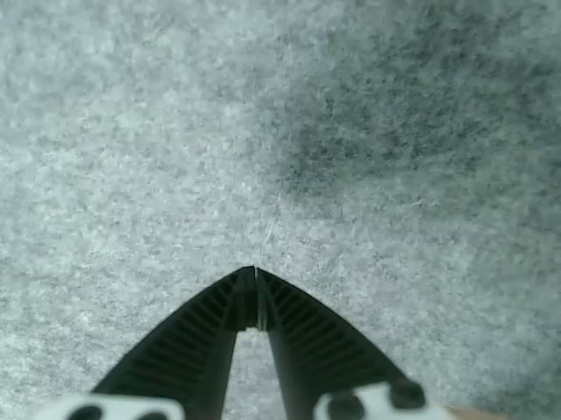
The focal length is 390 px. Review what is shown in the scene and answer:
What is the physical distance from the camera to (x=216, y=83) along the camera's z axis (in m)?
0.14

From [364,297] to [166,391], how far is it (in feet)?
0.36

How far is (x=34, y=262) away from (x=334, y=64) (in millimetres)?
144

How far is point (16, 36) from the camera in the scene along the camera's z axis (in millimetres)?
134

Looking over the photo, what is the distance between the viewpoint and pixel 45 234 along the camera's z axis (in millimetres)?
162

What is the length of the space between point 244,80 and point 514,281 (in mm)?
140

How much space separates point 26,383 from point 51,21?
0.536 feet

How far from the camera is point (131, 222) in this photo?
0.16 m

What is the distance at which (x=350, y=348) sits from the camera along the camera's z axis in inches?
3.74

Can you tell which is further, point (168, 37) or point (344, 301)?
point (344, 301)

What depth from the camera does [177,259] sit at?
0.17 meters

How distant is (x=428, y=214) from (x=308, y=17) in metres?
0.09

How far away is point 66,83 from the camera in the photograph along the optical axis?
0.14 meters

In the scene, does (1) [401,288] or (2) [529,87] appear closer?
(2) [529,87]

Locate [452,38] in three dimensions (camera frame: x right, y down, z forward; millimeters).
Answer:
(59, -59, 135)

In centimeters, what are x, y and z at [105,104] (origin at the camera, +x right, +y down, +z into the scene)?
(-6.2, -3.8, 14.3)

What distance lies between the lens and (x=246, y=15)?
0.13m

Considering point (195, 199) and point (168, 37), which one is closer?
point (168, 37)

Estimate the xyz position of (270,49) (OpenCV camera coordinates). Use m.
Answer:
(-0.003, -0.056, 0.136)

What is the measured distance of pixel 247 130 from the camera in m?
0.15

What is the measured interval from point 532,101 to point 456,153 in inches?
1.23
